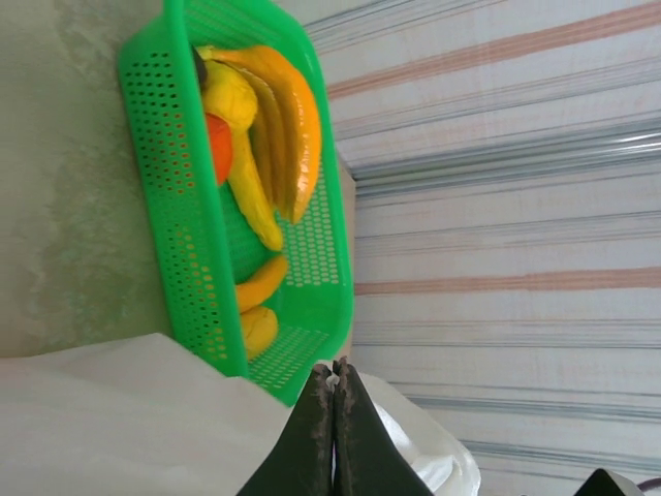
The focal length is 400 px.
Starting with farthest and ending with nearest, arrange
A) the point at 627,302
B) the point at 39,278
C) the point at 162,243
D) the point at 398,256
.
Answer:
the point at 398,256 → the point at 627,302 → the point at 162,243 → the point at 39,278

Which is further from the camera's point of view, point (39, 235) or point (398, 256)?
point (398, 256)

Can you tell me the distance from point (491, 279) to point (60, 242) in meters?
0.727

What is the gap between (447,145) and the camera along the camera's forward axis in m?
0.816

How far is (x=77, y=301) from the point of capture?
287 mm

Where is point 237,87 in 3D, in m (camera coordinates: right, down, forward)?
(-0.084, -0.148, 0.376)

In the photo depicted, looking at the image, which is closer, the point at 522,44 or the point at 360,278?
the point at 522,44

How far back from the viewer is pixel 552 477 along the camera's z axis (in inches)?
26.23

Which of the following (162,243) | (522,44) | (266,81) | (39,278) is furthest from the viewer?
(522,44)

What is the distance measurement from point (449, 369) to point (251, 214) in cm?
52.8

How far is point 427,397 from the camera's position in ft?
2.544

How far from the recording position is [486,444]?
716mm

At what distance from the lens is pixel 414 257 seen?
0.860m

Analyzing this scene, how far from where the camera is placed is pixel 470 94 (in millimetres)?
671

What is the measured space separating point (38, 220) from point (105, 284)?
2.64 inches

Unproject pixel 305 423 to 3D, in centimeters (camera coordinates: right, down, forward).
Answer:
(-0.4, 3.0, 6.9)

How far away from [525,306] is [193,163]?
2.253ft

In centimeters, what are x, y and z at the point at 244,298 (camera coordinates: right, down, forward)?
(-8.4, 5.4, 41.3)

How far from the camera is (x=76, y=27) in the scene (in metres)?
0.304

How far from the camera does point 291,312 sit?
20.81 inches

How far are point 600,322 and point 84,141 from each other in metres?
0.806

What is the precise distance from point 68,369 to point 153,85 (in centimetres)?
20.7

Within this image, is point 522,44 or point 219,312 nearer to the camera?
point 219,312
